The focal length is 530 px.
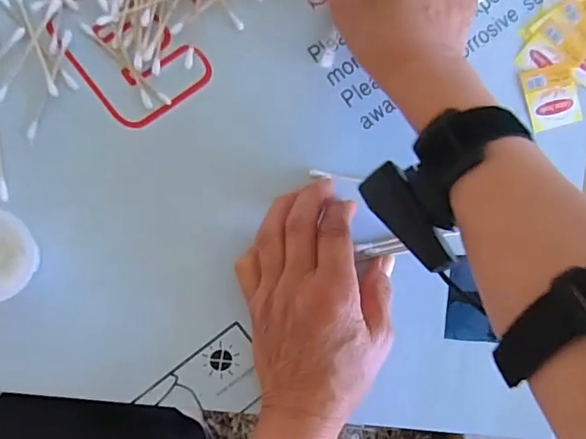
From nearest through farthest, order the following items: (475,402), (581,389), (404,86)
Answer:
(581,389) → (404,86) → (475,402)

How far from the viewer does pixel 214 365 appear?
356 millimetres

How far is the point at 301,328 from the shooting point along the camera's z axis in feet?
1.01

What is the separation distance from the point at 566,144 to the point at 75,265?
0.35m

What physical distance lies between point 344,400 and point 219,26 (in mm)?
255

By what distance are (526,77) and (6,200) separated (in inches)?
13.92

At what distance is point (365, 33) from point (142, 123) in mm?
157

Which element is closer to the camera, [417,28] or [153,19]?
[417,28]

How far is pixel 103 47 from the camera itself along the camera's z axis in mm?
374

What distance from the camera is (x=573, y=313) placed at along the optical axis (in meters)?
0.20

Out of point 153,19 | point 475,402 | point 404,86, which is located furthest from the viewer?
point 153,19

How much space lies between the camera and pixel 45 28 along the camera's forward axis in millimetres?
374

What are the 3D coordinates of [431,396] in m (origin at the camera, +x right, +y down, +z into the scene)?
(0.097, 0.123, 0.349)

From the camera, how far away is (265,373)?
337 millimetres

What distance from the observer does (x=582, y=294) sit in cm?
20.1

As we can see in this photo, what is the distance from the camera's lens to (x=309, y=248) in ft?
1.06

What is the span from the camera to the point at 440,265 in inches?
11.53

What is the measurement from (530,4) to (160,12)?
0.835ft

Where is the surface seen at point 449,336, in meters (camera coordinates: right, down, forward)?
(0.110, 0.082, 0.353)

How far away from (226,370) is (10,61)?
9.25 inches

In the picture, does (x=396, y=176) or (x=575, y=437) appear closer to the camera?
(x=575, y=437)

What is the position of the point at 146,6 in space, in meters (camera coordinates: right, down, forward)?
(-0.089, -0.134, 0.374)
